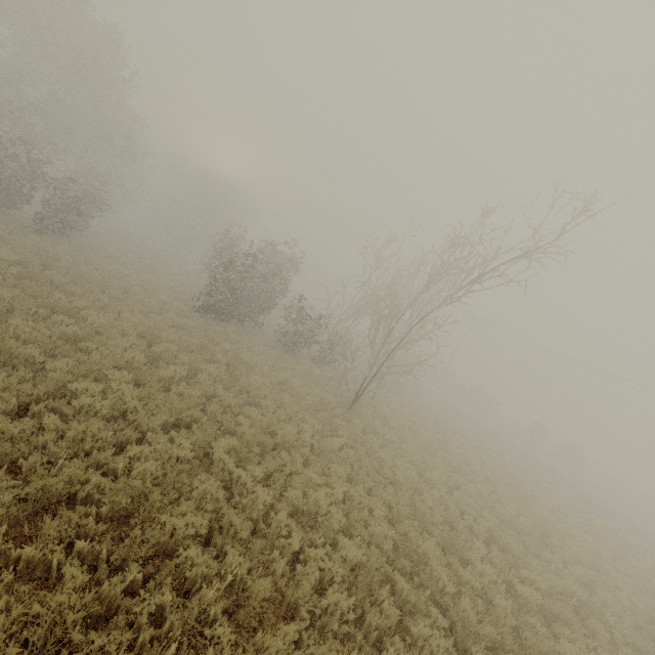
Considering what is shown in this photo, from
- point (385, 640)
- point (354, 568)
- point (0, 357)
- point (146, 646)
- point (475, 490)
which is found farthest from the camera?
point (475, 490)

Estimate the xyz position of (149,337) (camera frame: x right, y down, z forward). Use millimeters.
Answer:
(-6625, 363, 12219)

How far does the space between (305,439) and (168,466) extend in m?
5.11

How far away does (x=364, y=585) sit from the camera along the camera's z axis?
230 inches

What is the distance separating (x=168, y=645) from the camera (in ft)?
12.3

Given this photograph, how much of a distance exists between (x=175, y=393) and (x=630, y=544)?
22911mm

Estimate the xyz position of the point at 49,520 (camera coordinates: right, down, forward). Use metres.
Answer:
(-3.57, 2.48, 4.21)

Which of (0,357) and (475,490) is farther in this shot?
(475,490)

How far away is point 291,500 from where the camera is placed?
748 centimetres

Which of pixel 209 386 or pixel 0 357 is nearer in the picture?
pixel 0 357

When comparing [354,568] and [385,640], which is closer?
[385,640]

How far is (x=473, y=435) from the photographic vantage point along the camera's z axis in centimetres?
2412

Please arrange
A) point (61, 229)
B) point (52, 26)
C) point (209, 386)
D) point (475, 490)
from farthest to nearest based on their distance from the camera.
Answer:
point (52, 26), point (61, 229), point (475, 490), point (209, 386)

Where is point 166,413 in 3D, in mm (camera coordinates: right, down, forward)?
(-4091, 2195, 8312)

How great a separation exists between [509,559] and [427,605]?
4.90m

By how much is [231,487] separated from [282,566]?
7.10 ft

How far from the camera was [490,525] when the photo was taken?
10.7 metres

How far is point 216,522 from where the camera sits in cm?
604

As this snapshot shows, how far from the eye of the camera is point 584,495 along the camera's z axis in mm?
23219

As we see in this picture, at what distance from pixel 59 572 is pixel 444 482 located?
1218cm

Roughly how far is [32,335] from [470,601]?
12.6 metres

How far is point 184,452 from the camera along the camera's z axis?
708 cm
